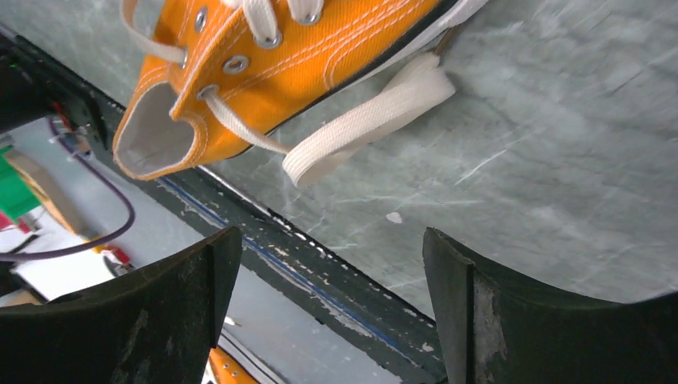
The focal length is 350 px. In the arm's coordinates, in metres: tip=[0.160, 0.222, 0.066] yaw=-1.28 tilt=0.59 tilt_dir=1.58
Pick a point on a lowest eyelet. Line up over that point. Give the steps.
Lowest eyelet: at (236, 63)
Going straight down, the gripper lands at: (393, 165)
Offset right in the image ≈ -0.040 m
Offset up in the image ≈ 0.066 m
Image right, in the arm's axes = (cos(yaw), sin(yaw)) = (cos(-1.28), sin(-1.28)) = (0.287, -0.958)
Image up, in the arm's axes = (-sin(yaw), cos(yaw)) = (0.958, 0.287)
Move = offset right * image right + offset up * image up = -0.040 * (0.287, -0.958) + 0.066 * (0.958, 0.287) = (0.052, 0.057) m
New position = tip + move = (0.160, 0.222) + (0.052, 0.057) = (0.212, 0.279) m
Distance to move = sqrt(0.052^2 + 0.057^2) = 0.077 m
Lined up already (within 0.02 m)? 0.077 >= 0.02, so no
